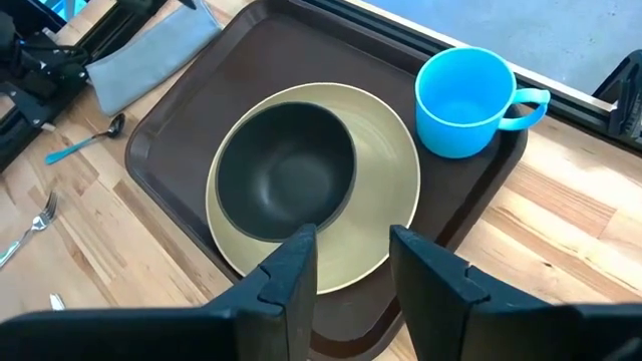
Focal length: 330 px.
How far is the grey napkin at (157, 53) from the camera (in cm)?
56.8
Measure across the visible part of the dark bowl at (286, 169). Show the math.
Actual size ≈ 14.8 cm
Edges: (217, 190), (354, 151)
Apparent size = sqrt((354 - 217)^2 + (190 - 151)^2) = 142 px
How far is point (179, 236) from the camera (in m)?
0.43
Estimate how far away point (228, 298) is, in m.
0.06
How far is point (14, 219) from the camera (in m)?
0.52
